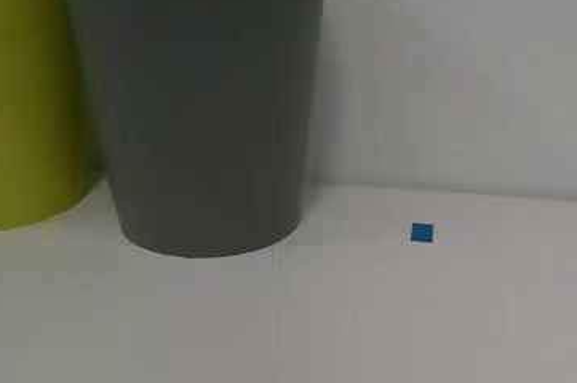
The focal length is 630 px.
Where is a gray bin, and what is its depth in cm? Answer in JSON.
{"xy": [200, 88], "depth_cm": 42.5}
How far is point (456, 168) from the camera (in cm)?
63.8
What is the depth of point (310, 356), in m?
0.384
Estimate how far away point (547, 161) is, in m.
0.628
